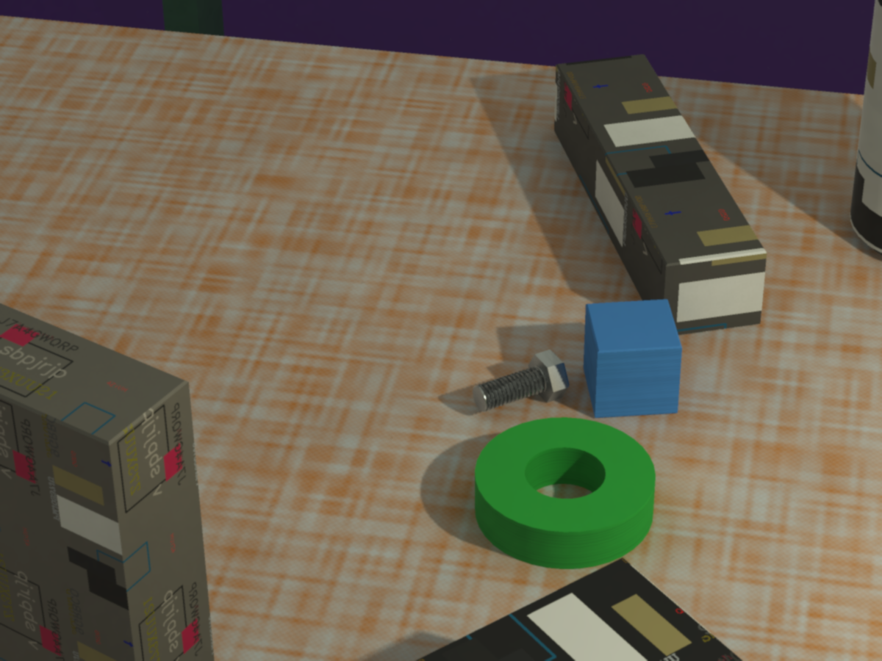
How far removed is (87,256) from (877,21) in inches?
14.80

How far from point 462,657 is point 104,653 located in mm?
118

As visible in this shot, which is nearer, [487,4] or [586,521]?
[586,521]

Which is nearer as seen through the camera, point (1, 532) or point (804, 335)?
point (1, 532)

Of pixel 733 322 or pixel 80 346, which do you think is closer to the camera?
pixel 80 346

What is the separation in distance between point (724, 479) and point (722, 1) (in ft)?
6.27

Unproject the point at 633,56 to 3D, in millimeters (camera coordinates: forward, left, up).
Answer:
(1114, -96, 137)

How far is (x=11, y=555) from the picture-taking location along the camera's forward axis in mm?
734

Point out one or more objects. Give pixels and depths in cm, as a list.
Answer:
- bolt (525, 383): 93.9 cm
- cube (632, 358): 92.3 cm

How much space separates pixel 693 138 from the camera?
1049 mm

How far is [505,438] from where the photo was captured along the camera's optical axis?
2.951 ft

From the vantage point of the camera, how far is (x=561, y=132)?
111.7 centimetres

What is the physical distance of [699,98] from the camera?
1.16 metres

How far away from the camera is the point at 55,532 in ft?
2.33

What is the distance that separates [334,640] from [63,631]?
0.418 ft

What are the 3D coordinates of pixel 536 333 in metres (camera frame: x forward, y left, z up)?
(0.990, -0.042, -0.001)

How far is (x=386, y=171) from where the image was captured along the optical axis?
1.10m

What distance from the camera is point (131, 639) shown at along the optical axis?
2.355 ft
